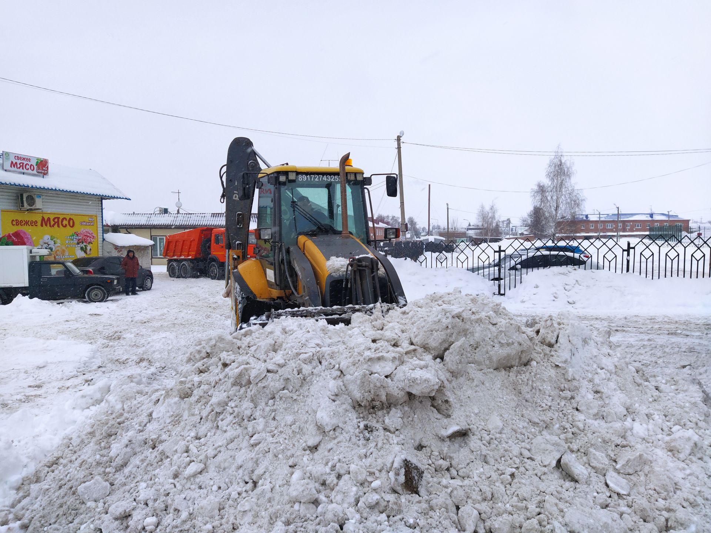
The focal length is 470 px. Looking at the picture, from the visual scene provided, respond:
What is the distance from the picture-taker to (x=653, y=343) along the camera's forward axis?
24.9ft

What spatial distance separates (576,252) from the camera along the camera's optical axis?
17.5m

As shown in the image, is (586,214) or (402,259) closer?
(402,259)

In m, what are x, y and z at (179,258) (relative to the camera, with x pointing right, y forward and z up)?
(-9.22, 24.58, 0.44)

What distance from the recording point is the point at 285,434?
3299mm

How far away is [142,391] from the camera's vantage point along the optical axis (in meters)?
4.60

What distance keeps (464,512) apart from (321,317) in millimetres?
2514

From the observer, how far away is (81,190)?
21.4 meters

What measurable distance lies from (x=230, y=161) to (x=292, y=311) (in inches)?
175

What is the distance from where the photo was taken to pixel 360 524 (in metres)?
2.67

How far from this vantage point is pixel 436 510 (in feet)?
9.20

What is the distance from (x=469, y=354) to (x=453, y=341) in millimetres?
162

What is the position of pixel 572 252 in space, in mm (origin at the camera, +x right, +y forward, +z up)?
(7374, 15906, 459)

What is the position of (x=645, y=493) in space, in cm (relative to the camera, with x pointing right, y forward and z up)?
(180, 291, -141)

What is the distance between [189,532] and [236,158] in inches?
269

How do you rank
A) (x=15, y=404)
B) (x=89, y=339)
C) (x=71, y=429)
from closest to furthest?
(x=71, y=429)
(x=15, y=404)
(x=89, y=339)

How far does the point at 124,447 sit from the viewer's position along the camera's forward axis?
11.6 ft

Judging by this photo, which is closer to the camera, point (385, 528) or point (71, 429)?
point (385, 528)

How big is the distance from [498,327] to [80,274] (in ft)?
46.3

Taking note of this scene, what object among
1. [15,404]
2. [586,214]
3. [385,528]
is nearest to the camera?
[385,528]

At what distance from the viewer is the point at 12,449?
3645mm

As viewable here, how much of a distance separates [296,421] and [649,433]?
2555 mm

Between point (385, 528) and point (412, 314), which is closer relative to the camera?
point (385, 528)
